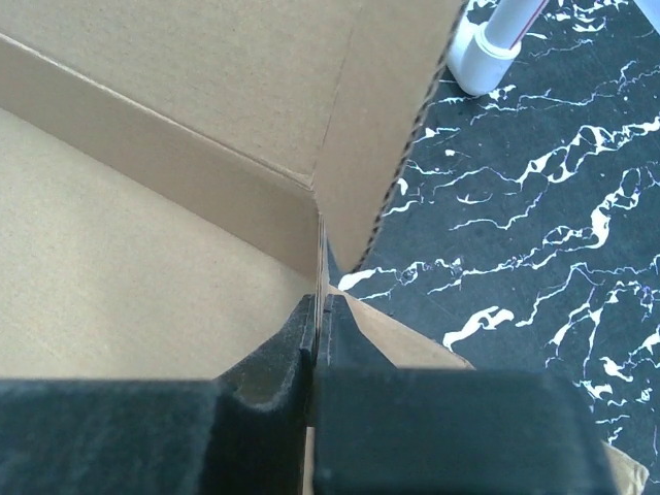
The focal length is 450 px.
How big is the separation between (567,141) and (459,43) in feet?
0.373

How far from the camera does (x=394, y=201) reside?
30.5 cm

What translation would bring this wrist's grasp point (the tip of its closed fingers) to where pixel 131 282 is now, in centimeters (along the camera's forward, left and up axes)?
(5.1, 8.5, 0.4)

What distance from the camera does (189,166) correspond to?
17.1 cm

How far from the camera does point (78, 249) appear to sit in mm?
207

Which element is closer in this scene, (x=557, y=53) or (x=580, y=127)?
(x=580, y=127)

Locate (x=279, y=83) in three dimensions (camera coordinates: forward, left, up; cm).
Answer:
(12.8, 1.4, 4.7)

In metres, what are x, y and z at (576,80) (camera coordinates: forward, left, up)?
(0.366, -0.207, 0.139)

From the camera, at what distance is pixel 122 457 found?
0.030 meters

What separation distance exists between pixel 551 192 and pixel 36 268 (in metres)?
0.323

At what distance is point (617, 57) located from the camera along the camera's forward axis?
38.2cm

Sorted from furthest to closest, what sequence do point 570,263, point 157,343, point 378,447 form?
point 570,263 → point 157,343 → point 378,447

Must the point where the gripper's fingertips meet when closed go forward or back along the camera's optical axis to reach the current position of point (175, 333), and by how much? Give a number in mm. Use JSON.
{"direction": "forward", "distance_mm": 43}

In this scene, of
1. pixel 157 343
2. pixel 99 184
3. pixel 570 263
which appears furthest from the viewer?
pixel 570 263

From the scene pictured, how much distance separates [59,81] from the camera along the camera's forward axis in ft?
0.589

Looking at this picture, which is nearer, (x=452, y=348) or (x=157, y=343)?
(x=157, y=343)

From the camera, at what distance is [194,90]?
0.477 ft

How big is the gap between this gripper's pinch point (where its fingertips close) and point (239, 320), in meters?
0.054

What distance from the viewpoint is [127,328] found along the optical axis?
0.639 feet

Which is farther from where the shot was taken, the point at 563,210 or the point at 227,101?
the point at 563,210

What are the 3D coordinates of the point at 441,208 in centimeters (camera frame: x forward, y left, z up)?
(30.7, -7.8, 2.7)

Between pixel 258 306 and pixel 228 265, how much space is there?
0.073 ft

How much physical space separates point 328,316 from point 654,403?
0.903 feet

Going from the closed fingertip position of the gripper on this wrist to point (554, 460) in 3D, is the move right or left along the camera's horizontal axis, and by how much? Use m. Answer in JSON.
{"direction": "right", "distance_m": 0.018}

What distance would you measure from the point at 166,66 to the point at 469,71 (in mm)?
242

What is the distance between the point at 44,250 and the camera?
0.209 meters

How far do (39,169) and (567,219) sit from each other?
32.8 cm
